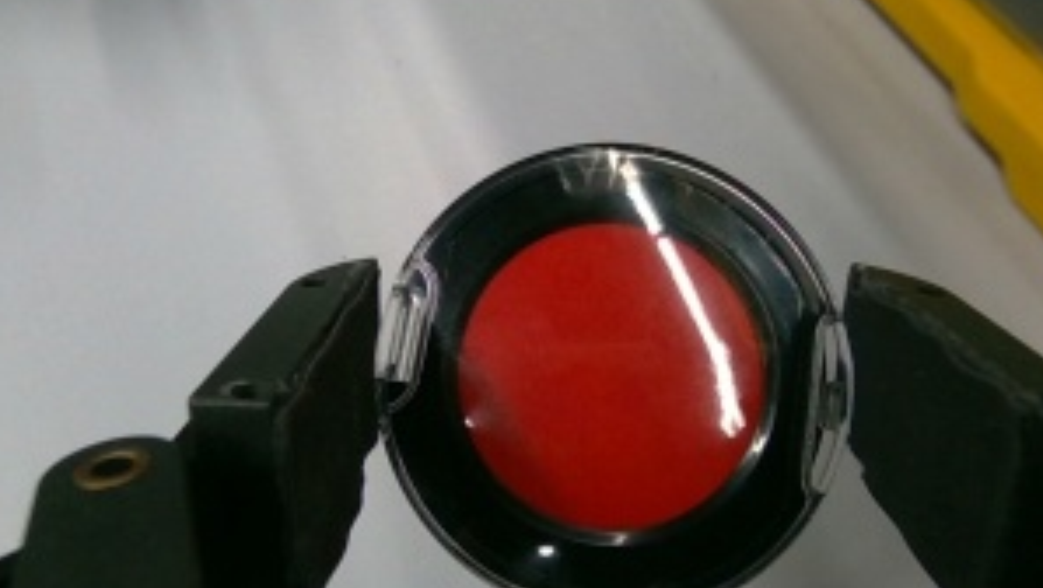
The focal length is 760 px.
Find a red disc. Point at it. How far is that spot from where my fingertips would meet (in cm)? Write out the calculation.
Where the fingertips would meet: at (594, 314), depth: about 11.2 cm
Red disc: at (610, 362), depth: about 9.5 cm
Forward = object depth - fingertip depth = 9.5 - 11.2 = -1.7 cm
Right of the fingertips: about 0.1 cm
Down from the fingertips: about 0.5 cm
Straight-line distance = sqrt(forward^2 + right^2 + down^2) = sqrt((-1.7)^2 + 0.1^2 + 0.5^2) = 1.8 cm
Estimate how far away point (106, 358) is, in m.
0.22
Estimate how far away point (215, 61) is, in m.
0.27
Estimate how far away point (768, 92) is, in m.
0.23
